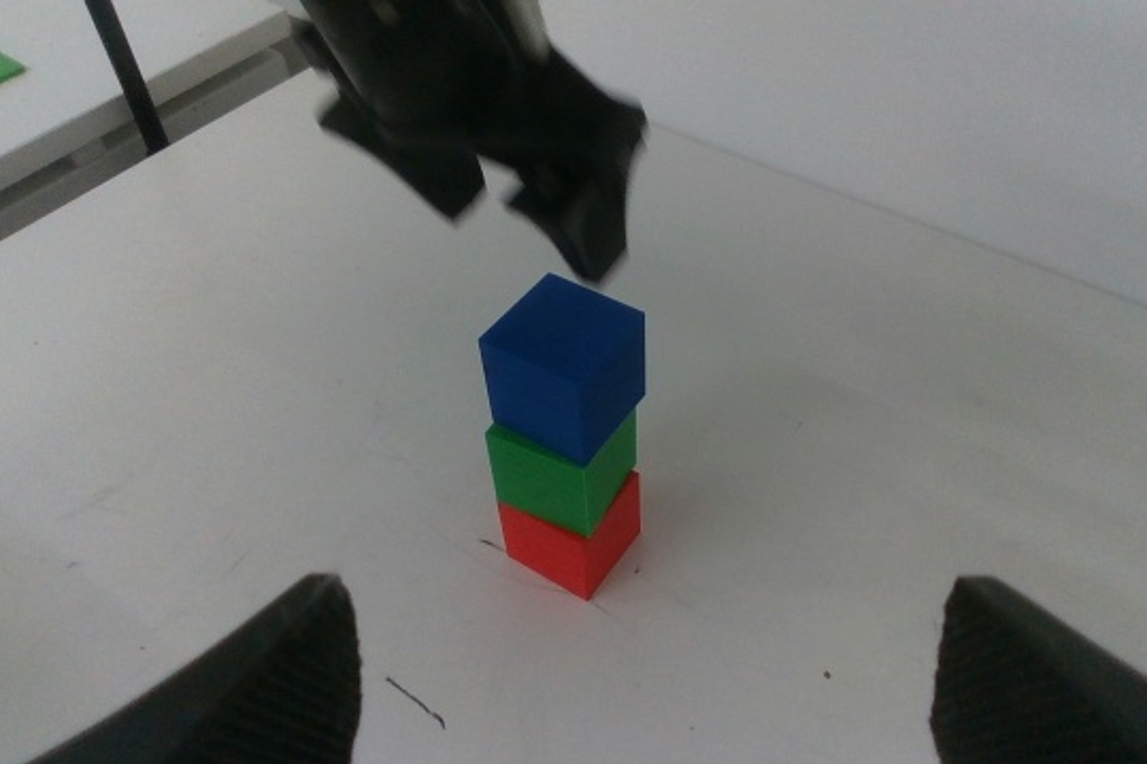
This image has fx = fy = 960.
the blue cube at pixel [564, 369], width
7.2 centimeters
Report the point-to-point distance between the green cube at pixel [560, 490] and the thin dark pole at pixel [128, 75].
55.5 centimeters
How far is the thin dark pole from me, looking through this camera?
75.0 centimeters
